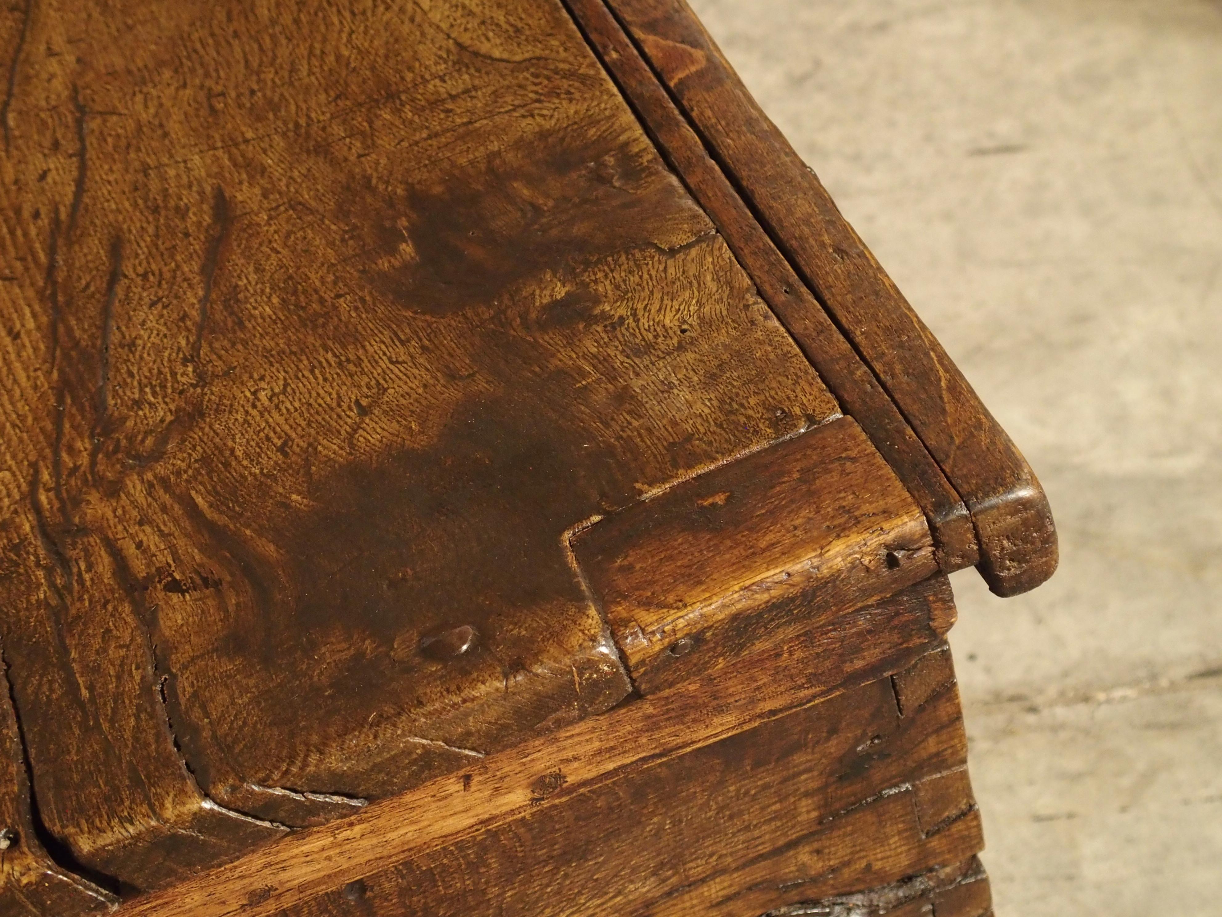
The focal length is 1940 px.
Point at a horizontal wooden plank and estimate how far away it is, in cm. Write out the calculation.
Position in the image: (753, 553)
Opposite edges: (601, 609), (907, 494)
Apparent size = √((907 - 601)² + (609 - 494)²) = 327 px
Actual size ≈ 8.5 cm
Depth = focal length × actual size / apparent size = 1940 × 8.5 / 327 = 50.4 cm
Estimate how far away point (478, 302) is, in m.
0.56
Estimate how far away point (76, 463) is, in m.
0.54
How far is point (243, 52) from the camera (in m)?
0.65
